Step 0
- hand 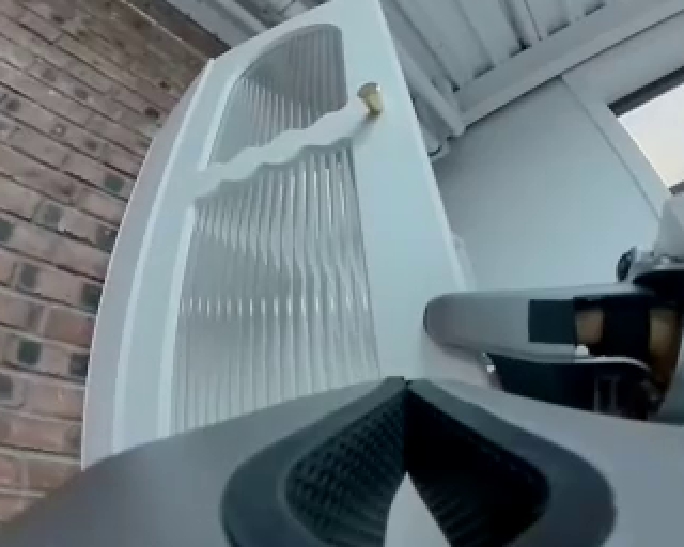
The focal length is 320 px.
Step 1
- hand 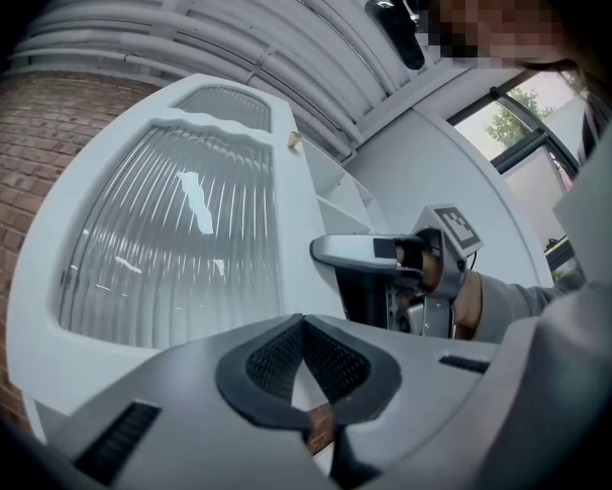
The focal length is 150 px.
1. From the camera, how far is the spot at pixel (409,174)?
1045 millimeters
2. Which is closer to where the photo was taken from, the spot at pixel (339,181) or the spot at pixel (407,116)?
the spot at pixel (339,181)
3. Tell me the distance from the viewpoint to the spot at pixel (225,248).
142 millimeters
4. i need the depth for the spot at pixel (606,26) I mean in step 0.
1039 millimeters
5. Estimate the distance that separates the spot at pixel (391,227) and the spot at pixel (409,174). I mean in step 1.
481 millimeters
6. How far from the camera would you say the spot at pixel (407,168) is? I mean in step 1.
1063 millimeters
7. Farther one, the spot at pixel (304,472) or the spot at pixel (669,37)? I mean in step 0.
the spot at pixel (669,37)
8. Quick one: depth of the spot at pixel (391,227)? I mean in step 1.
1112 millimeters
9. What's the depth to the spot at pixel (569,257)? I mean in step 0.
1162 millimeters
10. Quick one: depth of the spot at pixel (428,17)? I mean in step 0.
1256 millimeters
